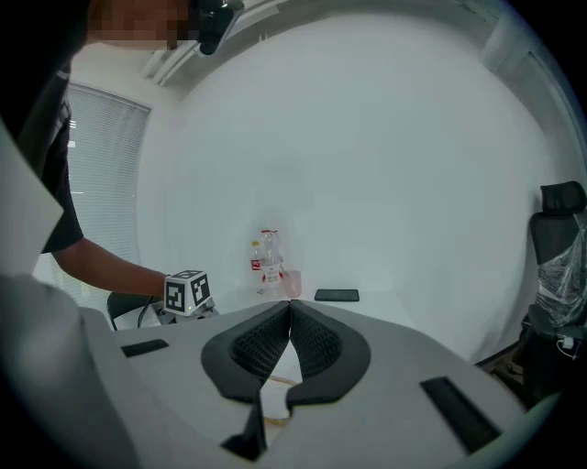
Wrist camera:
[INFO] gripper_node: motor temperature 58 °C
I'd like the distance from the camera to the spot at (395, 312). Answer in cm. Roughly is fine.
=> That's 33cm.
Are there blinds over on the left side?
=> Yes, there are light-coloured blinds at the left.
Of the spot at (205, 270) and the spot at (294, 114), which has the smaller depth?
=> The closer one is the spot at (294, 114).
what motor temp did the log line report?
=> 58 °C
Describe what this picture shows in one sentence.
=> A wide-angle gripper view of a white table with bottles and a flat dark item on it, a person at the left holding a device with square black-and-white markers, and a black chair at the right.
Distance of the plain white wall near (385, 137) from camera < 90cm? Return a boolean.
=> True
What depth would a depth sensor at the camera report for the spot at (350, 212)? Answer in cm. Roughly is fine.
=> The camera is 49cm from the spot at (350, 212).
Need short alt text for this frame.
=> Fisheye view past dark gripper fingers toward a white room with a person on the left.
